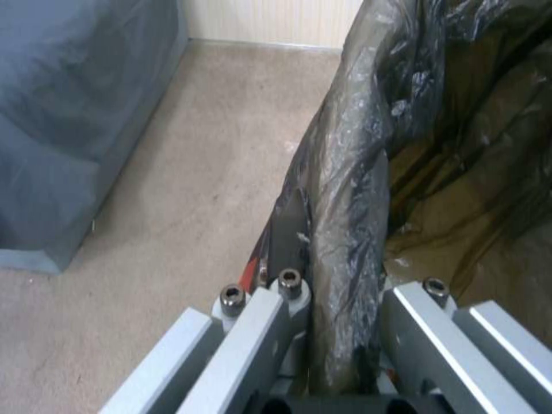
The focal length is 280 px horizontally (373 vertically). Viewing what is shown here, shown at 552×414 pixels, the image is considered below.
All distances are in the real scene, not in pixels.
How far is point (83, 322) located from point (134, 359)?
0.401 feet

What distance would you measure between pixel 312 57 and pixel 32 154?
32.79 inches

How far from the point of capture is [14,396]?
0.454 m

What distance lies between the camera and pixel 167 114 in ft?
2.710

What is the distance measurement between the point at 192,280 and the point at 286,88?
1.828 ft

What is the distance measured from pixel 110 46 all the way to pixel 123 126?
12.2 centimetres

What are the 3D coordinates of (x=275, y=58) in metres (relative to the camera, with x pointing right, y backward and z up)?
(-0.005, -0.984, 0.399)

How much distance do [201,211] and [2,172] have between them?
1.103 ft

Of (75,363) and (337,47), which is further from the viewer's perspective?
(337,47)

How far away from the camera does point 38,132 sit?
0.415m

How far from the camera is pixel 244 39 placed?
1.026m

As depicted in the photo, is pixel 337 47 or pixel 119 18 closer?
pixel 119 18

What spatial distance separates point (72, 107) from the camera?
47.5cm

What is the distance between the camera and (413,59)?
135 millimetres

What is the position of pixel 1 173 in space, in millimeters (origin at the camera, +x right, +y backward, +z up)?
(-377, -379, 37)

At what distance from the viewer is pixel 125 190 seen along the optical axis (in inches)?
26.65

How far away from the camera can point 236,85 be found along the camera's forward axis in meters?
0.901

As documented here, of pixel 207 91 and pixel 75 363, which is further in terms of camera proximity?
pixel 207 91

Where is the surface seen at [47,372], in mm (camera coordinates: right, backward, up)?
(-391, -472, -209)

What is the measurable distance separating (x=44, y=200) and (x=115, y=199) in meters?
0.238

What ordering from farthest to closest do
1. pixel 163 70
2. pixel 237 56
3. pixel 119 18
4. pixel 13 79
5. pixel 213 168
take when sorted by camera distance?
pixel 237 56, pixel 163 70, pixel 213 168, pixel 119 18, pixel 13 79

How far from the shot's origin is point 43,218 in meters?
0.437

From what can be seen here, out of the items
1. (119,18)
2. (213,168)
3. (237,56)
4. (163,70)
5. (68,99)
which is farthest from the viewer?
(237,56)
